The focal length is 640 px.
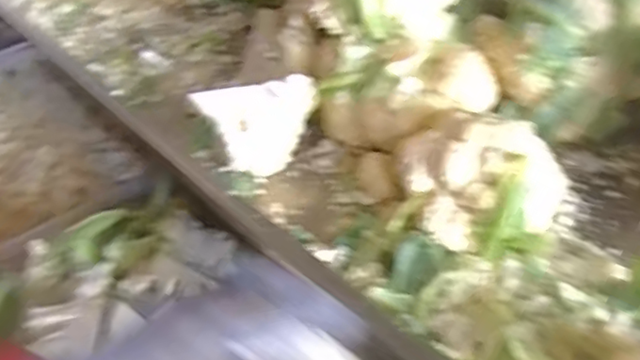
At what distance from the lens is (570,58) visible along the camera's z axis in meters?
0.594

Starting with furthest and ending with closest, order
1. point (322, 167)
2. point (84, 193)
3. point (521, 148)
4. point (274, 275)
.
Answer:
point (84, 193) → point (322, 167) → point (521, 148) → point (274, 275)

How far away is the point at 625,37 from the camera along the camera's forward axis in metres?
0.580

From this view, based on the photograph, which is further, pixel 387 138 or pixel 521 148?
pixel 387 138

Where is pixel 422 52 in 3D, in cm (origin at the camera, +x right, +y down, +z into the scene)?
(10.3, -12.8, 64.4)

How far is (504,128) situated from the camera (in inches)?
21.31

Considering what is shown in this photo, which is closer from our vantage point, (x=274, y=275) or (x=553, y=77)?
(x=274, y=275)

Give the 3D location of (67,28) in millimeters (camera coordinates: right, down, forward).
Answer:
(-368, -220, 935)

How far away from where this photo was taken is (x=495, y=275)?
537mm

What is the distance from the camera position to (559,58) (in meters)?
0.594

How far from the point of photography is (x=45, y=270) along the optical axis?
26.54 inches

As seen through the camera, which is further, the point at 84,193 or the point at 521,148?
the point at 84,193

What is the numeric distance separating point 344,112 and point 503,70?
0.532 feet

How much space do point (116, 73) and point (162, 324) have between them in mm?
599

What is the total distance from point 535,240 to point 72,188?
61.9 cm

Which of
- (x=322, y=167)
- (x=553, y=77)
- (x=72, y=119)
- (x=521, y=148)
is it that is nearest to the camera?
(x=521, y=148)

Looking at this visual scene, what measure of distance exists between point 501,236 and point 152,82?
0.492 metres

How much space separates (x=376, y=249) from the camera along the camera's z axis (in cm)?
56.1

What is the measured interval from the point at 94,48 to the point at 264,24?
29.1 centimetres

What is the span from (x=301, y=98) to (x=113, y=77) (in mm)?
276

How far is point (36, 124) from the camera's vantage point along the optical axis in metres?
1.031

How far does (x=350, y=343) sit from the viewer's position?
302mm

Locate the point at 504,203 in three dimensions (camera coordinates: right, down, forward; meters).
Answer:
(0.148, 0.018, 0.513)
